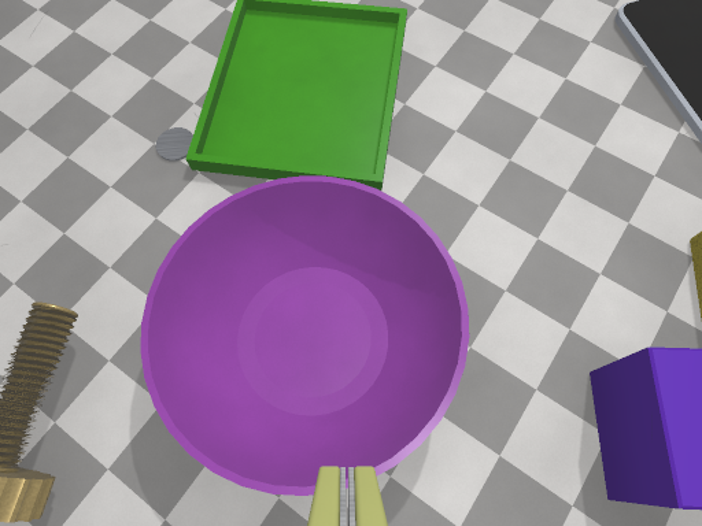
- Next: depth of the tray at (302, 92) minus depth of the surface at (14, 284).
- 1.5 inches
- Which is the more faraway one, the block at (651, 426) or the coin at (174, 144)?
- the coin
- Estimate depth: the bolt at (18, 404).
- 8.1 inches
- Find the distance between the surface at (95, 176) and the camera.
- 11.1 inches
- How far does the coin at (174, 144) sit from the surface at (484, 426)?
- 8.8 inches
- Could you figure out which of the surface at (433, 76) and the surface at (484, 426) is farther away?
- the surface at (433, 76)
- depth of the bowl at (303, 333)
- 9.5 inches
